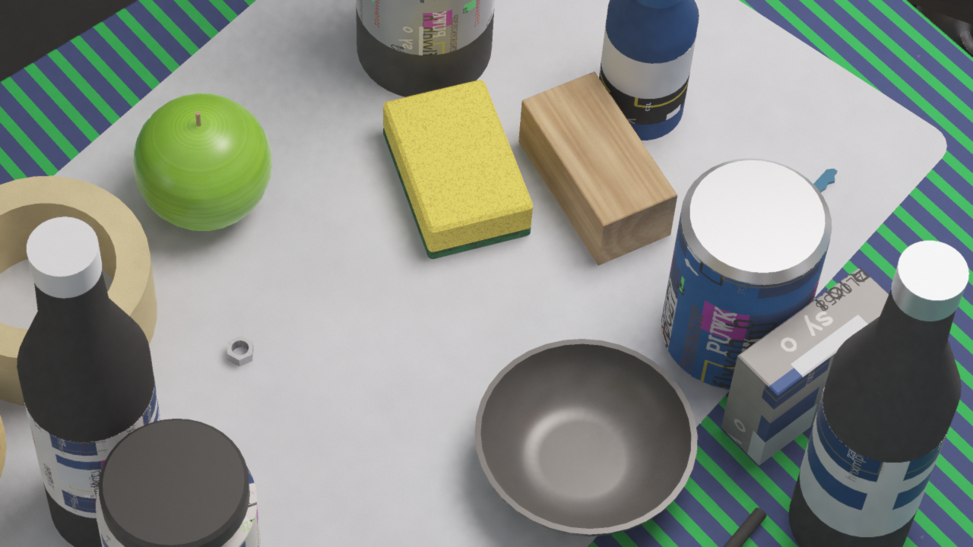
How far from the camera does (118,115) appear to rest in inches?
54.74

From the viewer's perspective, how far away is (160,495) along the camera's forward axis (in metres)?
1.122

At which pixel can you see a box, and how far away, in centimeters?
[795, 367], 123.4 centimeters

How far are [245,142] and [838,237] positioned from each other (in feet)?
1.054

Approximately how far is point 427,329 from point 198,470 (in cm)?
22.4

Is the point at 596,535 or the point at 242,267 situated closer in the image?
the point at 596,535

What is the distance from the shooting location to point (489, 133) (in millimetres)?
1357

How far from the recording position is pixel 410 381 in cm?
130.6

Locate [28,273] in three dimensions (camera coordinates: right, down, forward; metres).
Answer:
(-0.240, 0.000, 1.333)

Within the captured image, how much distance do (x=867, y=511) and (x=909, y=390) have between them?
3.90 inches

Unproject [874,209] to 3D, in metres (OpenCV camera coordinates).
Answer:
(0.210, -0.035, 1.375)

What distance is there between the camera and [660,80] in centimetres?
134.8

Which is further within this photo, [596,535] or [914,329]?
[596,535]

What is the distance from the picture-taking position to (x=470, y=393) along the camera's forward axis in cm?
130.3

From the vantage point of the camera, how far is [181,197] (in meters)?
1.305

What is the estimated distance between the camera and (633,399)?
1.292 m

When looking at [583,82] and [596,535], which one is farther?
[583,82]

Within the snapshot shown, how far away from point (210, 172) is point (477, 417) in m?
0.188

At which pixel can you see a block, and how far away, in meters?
(597, 168), 1.335 meters
